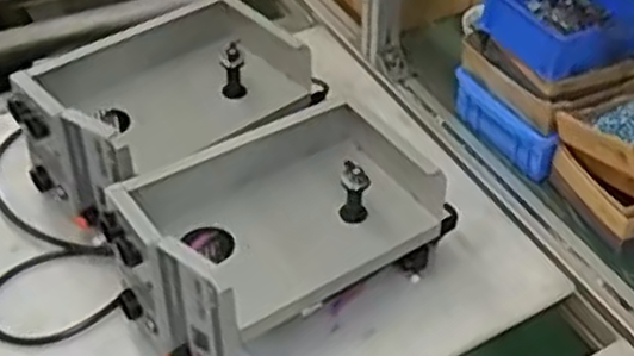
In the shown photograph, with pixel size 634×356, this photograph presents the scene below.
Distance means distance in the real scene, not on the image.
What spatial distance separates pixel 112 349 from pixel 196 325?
135mm

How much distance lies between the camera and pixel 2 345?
919 mm

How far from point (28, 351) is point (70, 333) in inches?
1.58

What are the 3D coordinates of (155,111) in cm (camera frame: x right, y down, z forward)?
(-18.2, -7.9, 103.9)

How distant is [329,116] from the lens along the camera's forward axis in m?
0.94

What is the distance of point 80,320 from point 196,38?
1.183 ft

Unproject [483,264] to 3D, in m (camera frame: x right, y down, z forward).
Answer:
(0.188, 0.097, 0.979)

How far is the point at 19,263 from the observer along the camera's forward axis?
997mm

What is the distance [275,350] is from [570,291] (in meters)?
0.33

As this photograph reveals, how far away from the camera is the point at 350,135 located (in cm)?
95.9

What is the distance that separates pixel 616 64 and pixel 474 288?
334 millimetres

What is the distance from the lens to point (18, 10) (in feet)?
4.64

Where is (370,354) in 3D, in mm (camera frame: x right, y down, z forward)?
(57, 176, 908)

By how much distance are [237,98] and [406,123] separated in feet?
0.78

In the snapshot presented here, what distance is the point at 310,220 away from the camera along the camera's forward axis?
915 mm

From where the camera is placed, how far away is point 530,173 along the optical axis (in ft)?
3.56

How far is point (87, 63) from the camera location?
1031mm

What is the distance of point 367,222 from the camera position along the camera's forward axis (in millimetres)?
914
